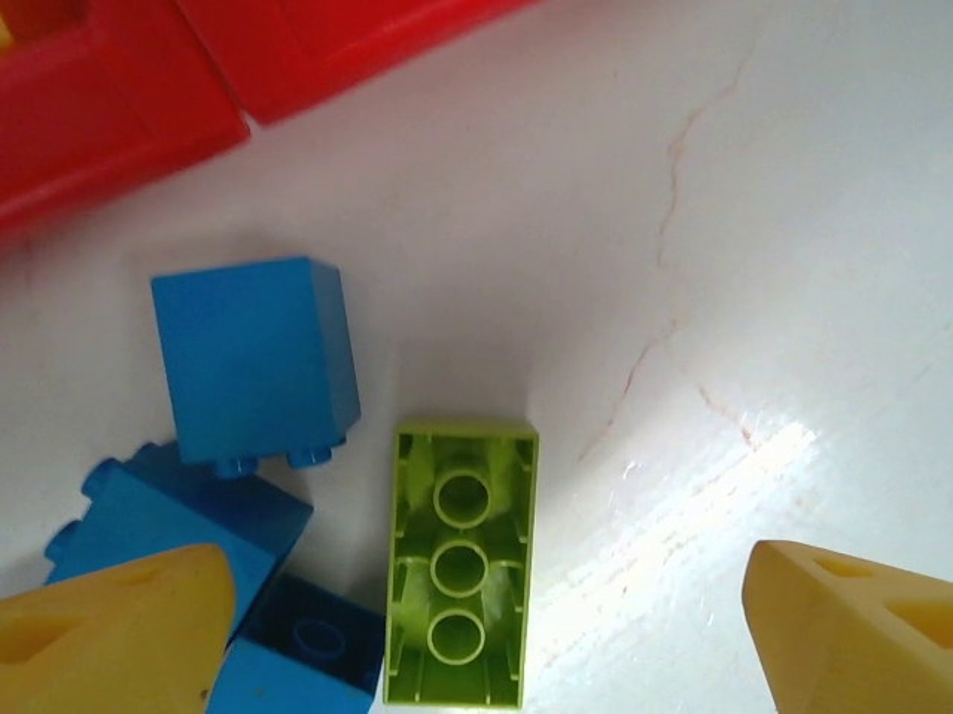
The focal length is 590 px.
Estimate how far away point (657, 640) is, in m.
0.15
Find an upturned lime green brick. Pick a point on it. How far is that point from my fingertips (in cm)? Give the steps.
Where the fingertips would meet: pixel (487, 573), depth ~ 9.4 cm
Upturned lime green brick: pixel (459, 563), depth ~ 13.4 cm
Forward = object depth - fingertip depth = 13.4 - 9.4 = 4.0 cm
Right of the fingertips ~ -0.6 cm
Down from the fingertips ~ 1.3 cm
Distance = sqrt(forward**2 + right**2 + down**2) = sqrt(4.0**2 + (-0.6)**2 + 1.3**2) = 4.2 cm
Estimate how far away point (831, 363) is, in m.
0.15
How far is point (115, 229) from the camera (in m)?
0.14
